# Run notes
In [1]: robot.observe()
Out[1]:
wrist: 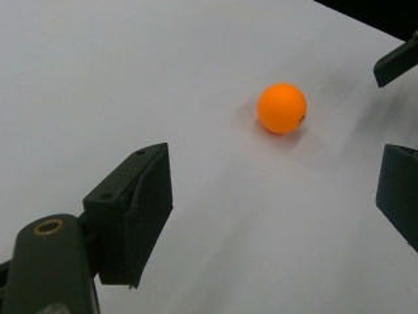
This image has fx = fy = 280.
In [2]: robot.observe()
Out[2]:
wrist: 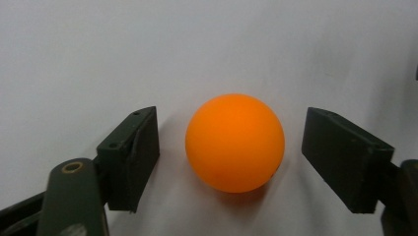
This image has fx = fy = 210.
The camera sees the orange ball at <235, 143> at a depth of 0.073 meters.
